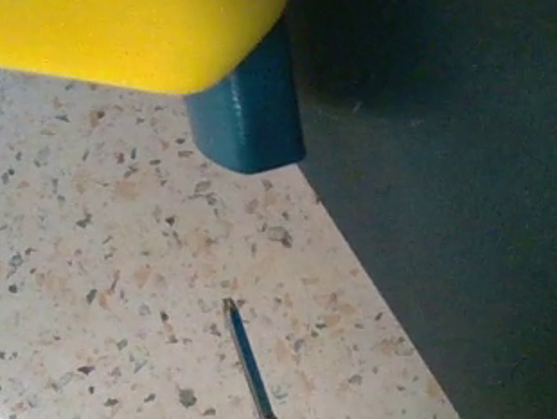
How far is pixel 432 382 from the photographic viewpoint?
0.415 ft

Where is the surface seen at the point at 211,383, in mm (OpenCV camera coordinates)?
(-13, 34, 136)

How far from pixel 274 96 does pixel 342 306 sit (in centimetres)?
7.1

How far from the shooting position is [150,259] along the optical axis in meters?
0.148

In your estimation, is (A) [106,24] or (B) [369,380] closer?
(A) [106,24]

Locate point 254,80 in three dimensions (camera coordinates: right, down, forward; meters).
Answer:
(-0.002, -0.013, 0.071)

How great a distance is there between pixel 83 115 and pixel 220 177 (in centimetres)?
3.8

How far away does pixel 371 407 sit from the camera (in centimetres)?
12.7

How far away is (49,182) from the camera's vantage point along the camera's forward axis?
0.160 metres

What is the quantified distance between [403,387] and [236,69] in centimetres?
7.9

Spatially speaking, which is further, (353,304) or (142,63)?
(353,304)

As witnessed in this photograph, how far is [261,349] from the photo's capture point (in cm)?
13.6

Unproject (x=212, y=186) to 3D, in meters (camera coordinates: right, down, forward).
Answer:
(-0.014, -0.005, 0.150)

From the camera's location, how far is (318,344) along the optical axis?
5.26 inches

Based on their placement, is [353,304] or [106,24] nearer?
[106,24]

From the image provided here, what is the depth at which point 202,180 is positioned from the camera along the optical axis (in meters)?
0.151

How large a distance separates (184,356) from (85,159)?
0.052 meters

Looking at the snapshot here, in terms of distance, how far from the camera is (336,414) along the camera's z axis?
12.8 centimetres

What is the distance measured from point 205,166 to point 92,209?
0.027 m

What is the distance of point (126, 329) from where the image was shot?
144 mm

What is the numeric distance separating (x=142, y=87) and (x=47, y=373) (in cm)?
10.0
